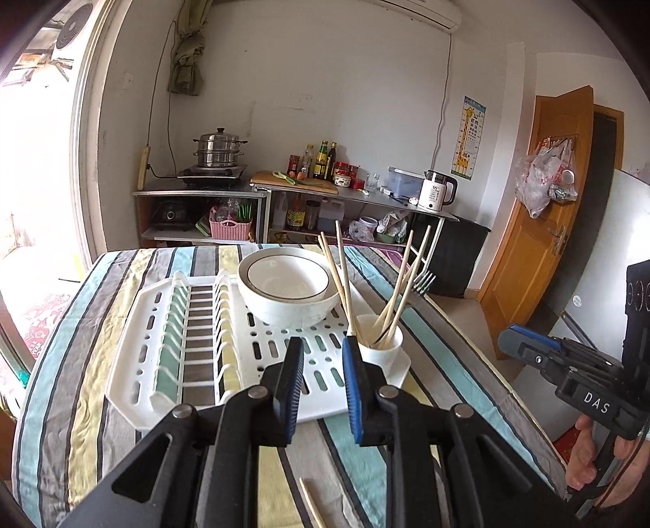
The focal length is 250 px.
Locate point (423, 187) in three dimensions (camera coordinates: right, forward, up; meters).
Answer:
(0.589, 1.288, 0.527)

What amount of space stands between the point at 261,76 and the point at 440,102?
4.122ft

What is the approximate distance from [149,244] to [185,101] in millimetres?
947

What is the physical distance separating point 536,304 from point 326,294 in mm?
1494

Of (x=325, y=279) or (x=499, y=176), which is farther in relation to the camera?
(x=499, y=176)

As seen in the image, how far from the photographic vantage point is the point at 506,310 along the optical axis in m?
1.452

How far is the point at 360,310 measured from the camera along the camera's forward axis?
415 millimetres

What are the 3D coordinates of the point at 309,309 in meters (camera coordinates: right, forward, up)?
(-0.015, 0.306, -0.037)

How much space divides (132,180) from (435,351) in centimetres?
140.4

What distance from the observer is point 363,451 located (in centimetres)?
21.7

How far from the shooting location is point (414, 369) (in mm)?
333

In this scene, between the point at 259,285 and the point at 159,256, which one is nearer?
the point at 259,285

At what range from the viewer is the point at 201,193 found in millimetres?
1044

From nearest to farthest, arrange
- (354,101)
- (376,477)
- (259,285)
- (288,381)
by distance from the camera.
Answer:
1. (288,381)
2. (376,477)
3. (259,285)
4. (354,101)

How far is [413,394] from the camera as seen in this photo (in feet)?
0.964

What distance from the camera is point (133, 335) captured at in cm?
27.2

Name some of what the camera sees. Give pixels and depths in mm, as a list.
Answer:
- striped counter (443,337): 404 mm
- stacked bowls (286,289): 375 mm
- white drying rack (133,325): 288 mm

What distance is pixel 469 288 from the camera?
196.2cm
